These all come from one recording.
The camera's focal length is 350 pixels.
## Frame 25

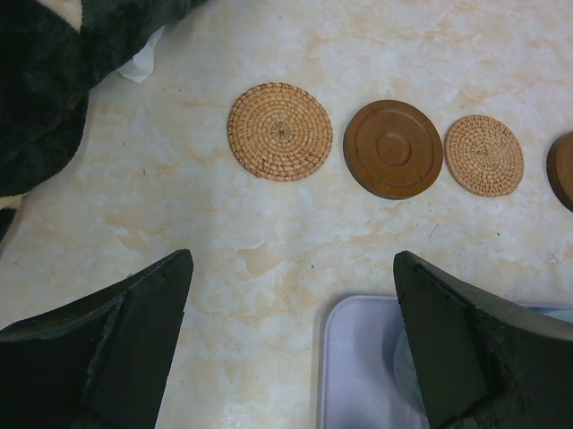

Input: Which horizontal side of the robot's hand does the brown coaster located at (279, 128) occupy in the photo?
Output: Left
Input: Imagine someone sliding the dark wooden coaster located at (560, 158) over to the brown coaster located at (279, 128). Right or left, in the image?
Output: Left
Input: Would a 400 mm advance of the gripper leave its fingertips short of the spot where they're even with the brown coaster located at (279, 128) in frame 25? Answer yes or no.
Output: No
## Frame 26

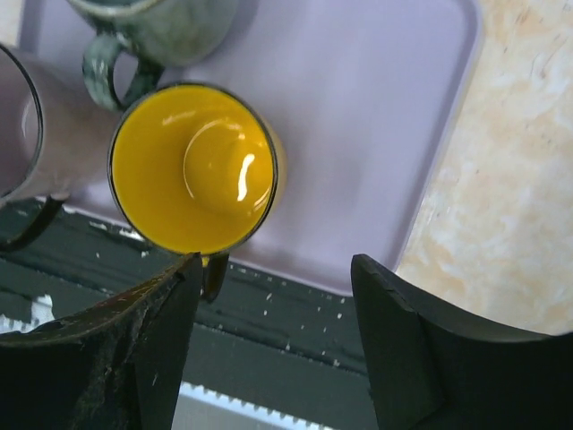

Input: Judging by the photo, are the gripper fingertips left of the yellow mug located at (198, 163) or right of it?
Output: Right
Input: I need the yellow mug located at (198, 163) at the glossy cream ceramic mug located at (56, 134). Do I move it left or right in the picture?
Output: Left
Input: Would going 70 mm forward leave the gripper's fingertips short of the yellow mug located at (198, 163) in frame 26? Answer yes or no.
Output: Yes
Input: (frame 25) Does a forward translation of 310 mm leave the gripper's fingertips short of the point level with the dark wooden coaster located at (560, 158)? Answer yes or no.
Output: No
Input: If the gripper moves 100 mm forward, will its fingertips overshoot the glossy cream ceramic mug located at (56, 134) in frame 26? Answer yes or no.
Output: Yes
